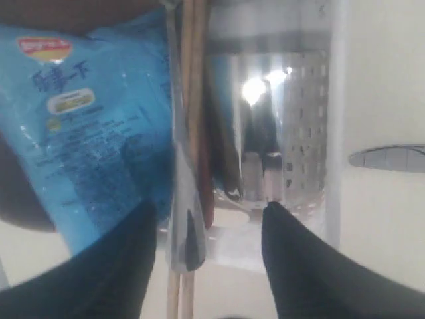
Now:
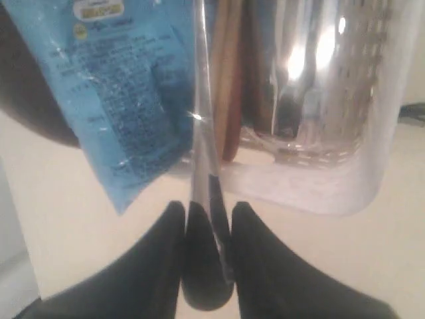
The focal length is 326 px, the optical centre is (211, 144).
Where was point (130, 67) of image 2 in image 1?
[101, 151]
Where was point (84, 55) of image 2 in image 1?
[57, 146]
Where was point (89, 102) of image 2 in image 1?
[62, 188]
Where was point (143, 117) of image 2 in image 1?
[115, 196]
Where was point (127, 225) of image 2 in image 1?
hidden
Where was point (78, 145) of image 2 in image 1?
[54, 228]
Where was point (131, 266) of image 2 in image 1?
on the gripper
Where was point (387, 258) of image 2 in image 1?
hidden
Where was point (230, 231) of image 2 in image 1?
on the gripper
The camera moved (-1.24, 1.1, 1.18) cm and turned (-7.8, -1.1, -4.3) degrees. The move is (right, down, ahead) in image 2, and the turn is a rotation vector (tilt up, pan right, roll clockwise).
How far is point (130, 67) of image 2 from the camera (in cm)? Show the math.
Same point in image 1: (101, 151)
Lens distortion: small
Without the rotation = (101, 151) rotated by (7.8, 1.1, 4.3) degrees = (109, 99)
Shift in y = 99 - 67 = 32 px
Pixels from centre = 99 - 144 = -45 px
Depth = (focal length * move down - pixels from centre * move ahead) / shift = (326 * 1.1 - (-45) * 1.18) / 32 = (358.6 - (-53.1)) / 32 = 411.7 / 32 = 12.9 cm
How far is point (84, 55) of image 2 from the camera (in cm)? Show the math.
Same point in image 1: (57, 146)
Lens distortion: small
Without the rotation = (57, 146) rotated by (7.8, 1.1, 4.3) degrees = (65, 90)
Shift in y = 90 - 55 = 35 px
Pixels from centre = 90 - 144 = -54 px
Depth = (focal length * move down - pixels from centre * move ahead) / shift = (326 * 1.1 - (-54) * 1.18) / 35 = (358.6 - (-63.72)) / 35 = 422.32 / 35 = 12.1 cm
